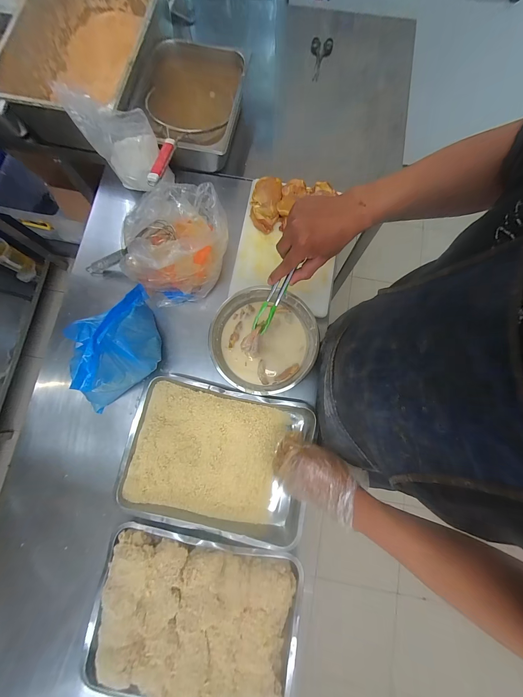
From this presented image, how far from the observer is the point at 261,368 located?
58.8 cm

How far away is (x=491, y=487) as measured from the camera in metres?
0.186

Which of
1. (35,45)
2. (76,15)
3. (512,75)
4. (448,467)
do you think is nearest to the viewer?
(448,467)

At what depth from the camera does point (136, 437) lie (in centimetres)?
56.1

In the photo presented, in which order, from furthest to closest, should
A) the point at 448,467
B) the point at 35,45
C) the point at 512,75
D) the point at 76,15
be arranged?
the point at 512,75
the point at 76,15
the point at 35,45
the point at 448,467

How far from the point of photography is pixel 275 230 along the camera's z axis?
0.668 meters

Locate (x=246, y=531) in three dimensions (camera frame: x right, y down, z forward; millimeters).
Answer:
(-29, 367, 527)

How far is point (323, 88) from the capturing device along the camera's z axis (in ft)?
3.697

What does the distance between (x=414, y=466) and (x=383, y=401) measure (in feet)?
0.216

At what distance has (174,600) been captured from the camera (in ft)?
1.594

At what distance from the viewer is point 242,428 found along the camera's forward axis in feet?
1.896

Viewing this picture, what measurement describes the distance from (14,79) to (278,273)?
878mm

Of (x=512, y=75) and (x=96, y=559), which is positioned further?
(x=512, y=75)

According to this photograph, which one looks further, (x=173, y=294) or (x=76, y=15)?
(x=76, y=15)

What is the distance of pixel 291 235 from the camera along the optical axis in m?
0.398

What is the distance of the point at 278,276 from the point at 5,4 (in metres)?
1.050

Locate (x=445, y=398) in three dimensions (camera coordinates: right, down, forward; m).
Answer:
(0.158, 0.043, 0.226)

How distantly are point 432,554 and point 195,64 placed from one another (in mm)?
1127

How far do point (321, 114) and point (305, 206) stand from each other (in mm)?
1311

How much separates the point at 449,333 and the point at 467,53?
64.73 inches

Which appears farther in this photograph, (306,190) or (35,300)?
(35,300)

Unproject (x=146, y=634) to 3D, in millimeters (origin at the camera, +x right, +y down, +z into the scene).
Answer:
(-208, 517, 476)

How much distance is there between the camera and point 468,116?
4.320 feet
